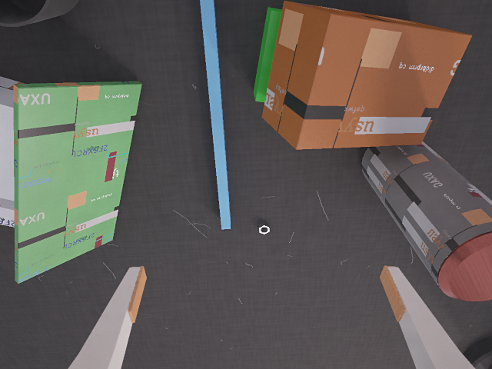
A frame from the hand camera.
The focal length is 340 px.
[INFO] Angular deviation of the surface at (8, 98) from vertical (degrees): 0
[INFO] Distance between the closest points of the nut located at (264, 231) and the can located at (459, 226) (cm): 9.9
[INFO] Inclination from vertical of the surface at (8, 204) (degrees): 90
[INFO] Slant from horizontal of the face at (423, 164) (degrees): 90
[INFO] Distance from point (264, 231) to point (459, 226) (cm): 17.7
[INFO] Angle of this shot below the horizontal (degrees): 58
